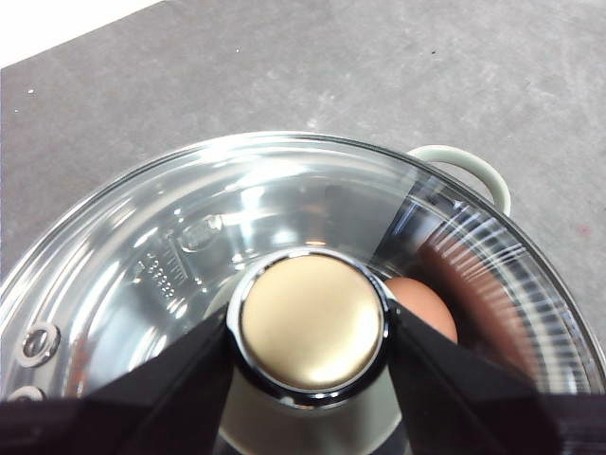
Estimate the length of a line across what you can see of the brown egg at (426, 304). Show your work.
Physical size ≈ 4.5 cm
Edge pixels: (392, 279), (454, 325)
Size in the image = √((454 - 392)² + (325 - 279)²) = 77 px
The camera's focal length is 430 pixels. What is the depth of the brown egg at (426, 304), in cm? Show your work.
Depth = focal length × physical size / size in the image = 430 × 4.5 / 77 = 25.1 cm
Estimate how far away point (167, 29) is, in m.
0.512
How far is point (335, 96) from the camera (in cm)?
46.3
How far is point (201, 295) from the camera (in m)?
0.249
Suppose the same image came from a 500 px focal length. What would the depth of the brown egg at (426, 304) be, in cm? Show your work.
Depth = focal length × physical size / size in the image = 500 × 4.5 / 77 = 29.2 cm
